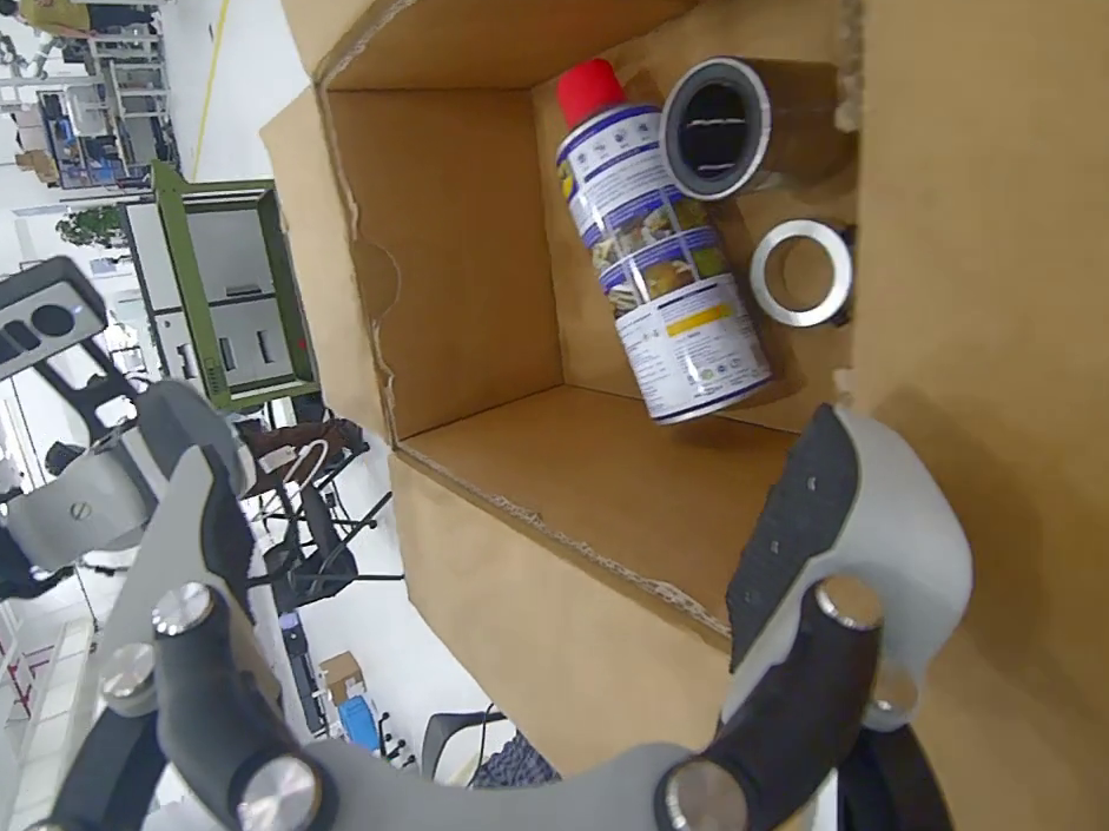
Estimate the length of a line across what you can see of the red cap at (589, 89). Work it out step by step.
True size ≈ 3.0 cm
Endpoints: (560, 104), (616, 76)
Size in the image = √((616 - 560)² + (104 - 76)²) = 63 px
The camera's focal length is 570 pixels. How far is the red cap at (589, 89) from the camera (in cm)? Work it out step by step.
Distance = focal length · true size / size in the image = 570 · 3.0 / 63 = 27.1 cm
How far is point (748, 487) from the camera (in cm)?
26.2
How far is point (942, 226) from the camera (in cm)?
9.6
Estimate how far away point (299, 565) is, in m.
2.80
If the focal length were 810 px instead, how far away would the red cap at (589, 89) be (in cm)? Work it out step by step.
Distance = focal length · true size / size in the image = 810 · 3.0 / 63 = 38.6 cm
